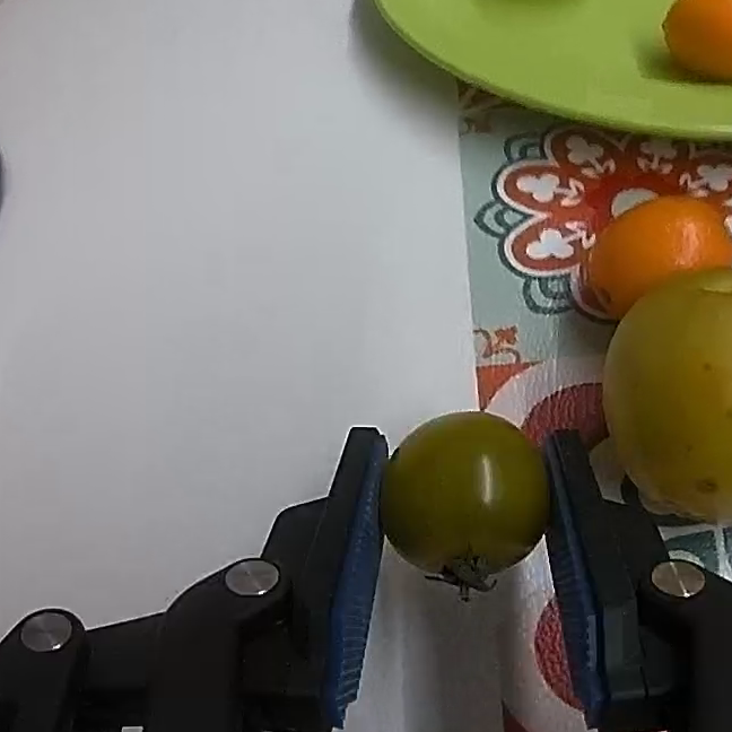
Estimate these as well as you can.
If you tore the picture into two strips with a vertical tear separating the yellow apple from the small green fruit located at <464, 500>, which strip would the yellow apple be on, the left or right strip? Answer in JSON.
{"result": "right"}
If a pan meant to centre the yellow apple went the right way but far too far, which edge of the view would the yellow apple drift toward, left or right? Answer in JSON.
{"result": "left"}
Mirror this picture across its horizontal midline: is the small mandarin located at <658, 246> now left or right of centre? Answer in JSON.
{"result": "right"}
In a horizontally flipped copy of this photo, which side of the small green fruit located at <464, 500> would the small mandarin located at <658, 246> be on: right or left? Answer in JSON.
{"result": "left"}
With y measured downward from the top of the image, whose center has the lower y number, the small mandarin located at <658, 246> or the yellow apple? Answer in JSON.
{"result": "the small mandarin"}
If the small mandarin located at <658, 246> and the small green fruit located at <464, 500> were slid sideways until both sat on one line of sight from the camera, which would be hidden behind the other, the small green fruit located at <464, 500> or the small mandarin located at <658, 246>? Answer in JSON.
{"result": "the small mandarin"}
